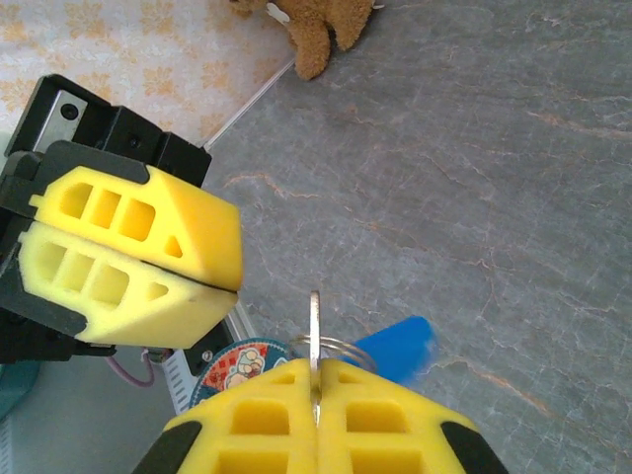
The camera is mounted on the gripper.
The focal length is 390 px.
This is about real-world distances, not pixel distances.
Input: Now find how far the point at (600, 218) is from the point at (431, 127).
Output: 198 millimeters
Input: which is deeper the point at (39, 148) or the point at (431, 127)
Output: The point at (431, 127)
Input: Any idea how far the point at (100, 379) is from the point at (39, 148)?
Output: 555 millimeters
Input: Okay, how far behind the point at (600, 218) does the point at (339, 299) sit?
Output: 97 millimeters
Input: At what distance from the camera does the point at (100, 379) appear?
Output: 580 millimeters
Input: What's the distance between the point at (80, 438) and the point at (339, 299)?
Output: 450 millimeters
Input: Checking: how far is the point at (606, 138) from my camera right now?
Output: 352 millimeters
